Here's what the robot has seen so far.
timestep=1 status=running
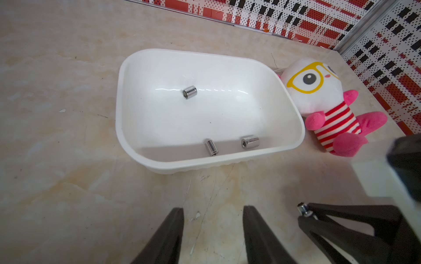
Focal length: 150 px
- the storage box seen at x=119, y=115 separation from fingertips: 13 cm
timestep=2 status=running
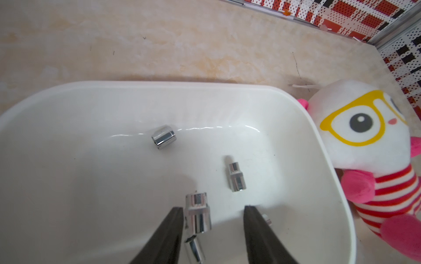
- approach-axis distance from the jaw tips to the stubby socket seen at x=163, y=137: 7 cm
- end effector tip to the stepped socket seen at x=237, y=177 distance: 8 cm
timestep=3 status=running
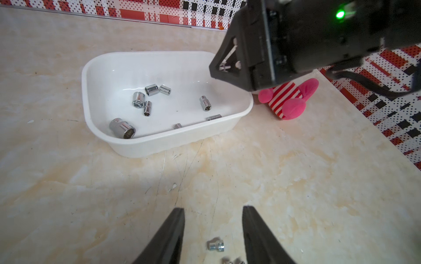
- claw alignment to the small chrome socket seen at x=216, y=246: right: 1 cm / down: 11 cm
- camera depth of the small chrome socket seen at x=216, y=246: 18 cm
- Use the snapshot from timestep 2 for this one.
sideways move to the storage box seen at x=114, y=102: left: 8 cm
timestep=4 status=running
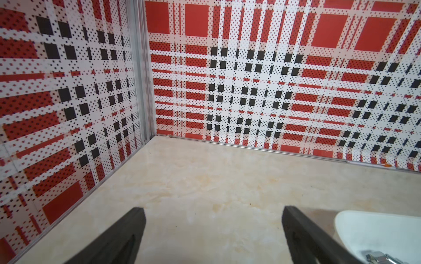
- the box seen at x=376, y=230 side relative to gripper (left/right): right
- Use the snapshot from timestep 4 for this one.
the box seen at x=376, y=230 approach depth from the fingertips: 7 cm
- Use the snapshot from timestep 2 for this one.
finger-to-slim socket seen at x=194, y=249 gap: 7 cm
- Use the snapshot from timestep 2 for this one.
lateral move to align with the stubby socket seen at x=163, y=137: left: 5 cm
